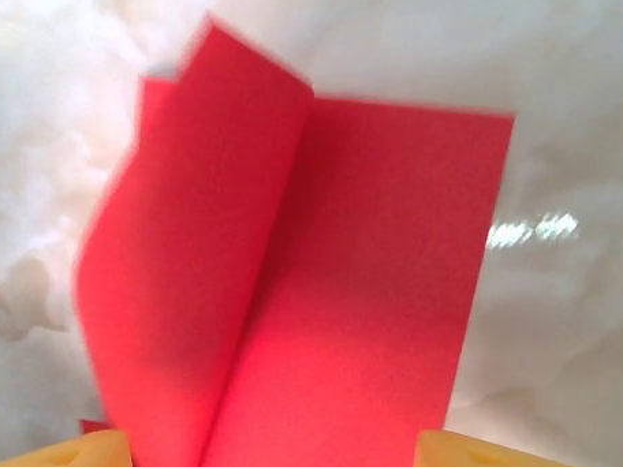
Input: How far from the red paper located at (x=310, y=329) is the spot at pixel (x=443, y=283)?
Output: Roughly 0.031 m.
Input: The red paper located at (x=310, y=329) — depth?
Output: Roughly 0.120 m.
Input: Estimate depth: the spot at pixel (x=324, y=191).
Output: Roughly 0.117 m.
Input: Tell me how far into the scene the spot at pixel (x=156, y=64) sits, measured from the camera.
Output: Roughly 0.139 m.
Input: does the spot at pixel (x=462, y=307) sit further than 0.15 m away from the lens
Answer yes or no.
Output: No.
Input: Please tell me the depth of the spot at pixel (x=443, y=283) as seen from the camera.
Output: Roughly 0.107 m.
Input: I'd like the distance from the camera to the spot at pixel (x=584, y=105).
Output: Roughly 0.095 m.
